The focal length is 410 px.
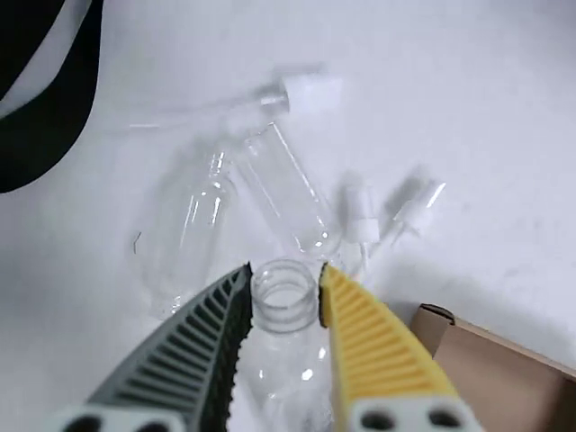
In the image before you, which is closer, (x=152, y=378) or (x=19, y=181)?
(x=152, y=378)

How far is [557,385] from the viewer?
12.74 inches

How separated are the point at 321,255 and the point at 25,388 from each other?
0.723 ft

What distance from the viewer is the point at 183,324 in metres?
0.104

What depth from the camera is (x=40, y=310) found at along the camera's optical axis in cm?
27.6

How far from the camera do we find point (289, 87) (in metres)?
0.295

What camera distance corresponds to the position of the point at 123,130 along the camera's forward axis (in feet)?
0.936

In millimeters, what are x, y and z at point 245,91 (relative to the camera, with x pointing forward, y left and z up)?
(293, 31, 91)

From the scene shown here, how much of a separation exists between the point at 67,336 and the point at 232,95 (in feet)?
0.660

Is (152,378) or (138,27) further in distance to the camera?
(138,27)

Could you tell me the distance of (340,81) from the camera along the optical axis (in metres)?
0.299

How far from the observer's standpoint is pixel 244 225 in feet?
0.948

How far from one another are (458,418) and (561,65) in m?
0.344

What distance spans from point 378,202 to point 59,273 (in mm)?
228

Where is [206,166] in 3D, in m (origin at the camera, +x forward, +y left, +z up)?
(0.288, 0.058, 0.037)

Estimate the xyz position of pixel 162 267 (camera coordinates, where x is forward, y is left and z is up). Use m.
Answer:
(0.284, 0.088, -0.034)

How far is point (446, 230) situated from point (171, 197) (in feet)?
0.661

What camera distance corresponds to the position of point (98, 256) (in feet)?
0.922

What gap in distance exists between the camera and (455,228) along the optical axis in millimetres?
302

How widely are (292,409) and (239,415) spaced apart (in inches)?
1.46

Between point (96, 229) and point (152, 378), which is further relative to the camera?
point (96, 229)
